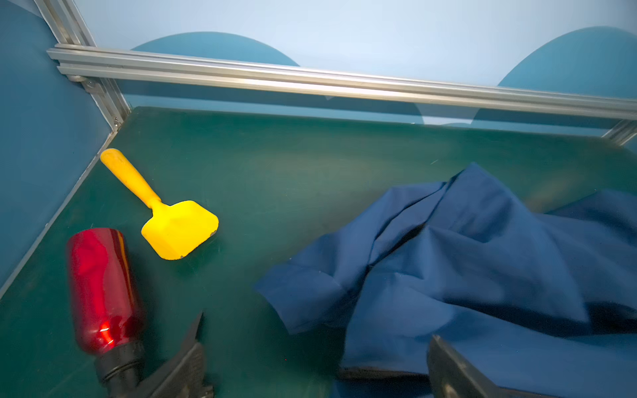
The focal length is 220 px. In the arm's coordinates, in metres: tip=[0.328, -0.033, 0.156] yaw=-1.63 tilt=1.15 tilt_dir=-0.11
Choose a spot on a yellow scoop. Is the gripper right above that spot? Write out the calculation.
Yellow scoop: pixel (182, 224)
Spot straight below the gripper: (294, 382)
Offset right in the image ~ -0.140 m
Offset up in the image ~ 0.143 m
Image right, in the arm's axes = (cos(yaw), sin(yaw)) = (cos(-1.63), sin(-1.63)) = (-0.059, -0.998)
Image up, in the arm's axes = (-sin(yaw), cos(yaw)) = (0.998, -0.059)
Move = offset right * image right + offset up * image up = -0.140 * (-0.059, -0.998) + 0.143 * (0.998, -0.059) = (0.151, 0.131) m
Target = tip + move = (0.328, -0.033) + (0.151, 0.131) = (0.479, 0.098) m
Distance to move = sqrt(0.151**2 + 0.131**2) = 0.200 m
Lined up (within 0.02 m)? 0.200 >= 0.02, so no
